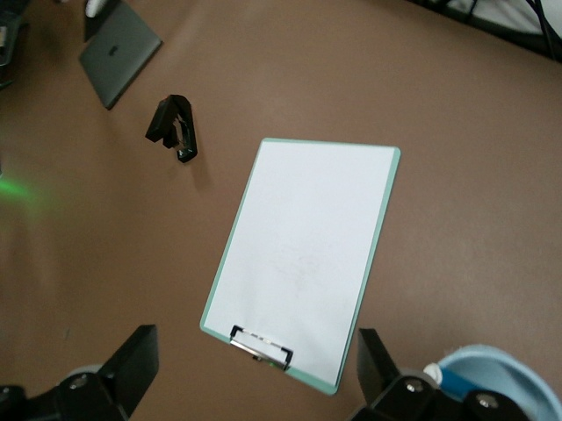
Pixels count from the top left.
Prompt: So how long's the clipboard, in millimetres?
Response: approximately 304 mm

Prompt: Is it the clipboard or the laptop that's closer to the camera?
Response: the clipboard

